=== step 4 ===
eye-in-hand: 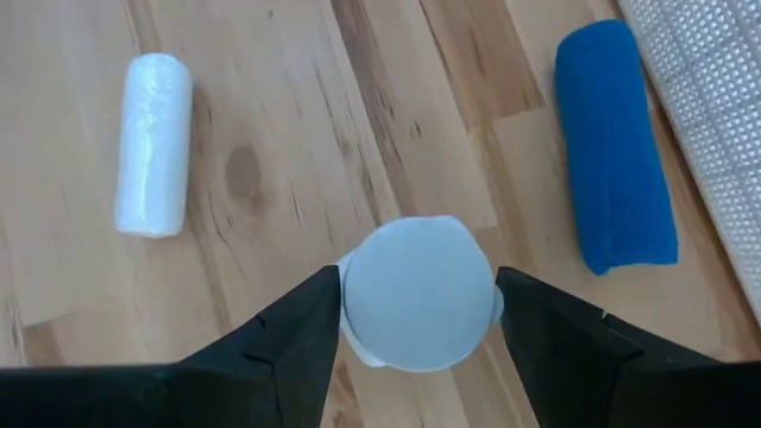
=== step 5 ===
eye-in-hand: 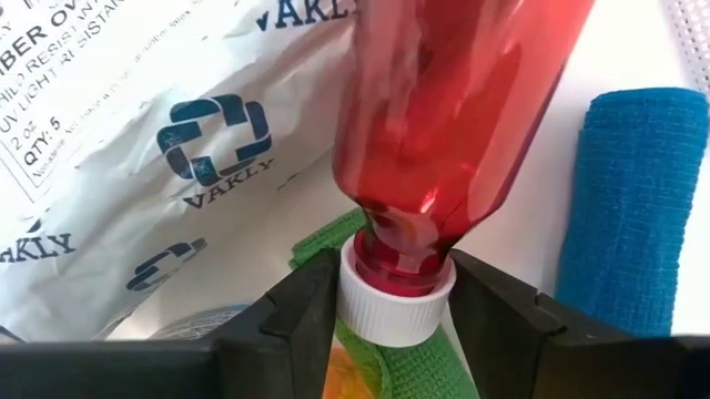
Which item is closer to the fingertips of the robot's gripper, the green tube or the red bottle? green tube
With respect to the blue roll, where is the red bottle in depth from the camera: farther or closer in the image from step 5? closer
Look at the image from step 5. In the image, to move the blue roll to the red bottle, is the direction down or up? up
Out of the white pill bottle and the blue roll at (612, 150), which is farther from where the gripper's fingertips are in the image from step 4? blue roll
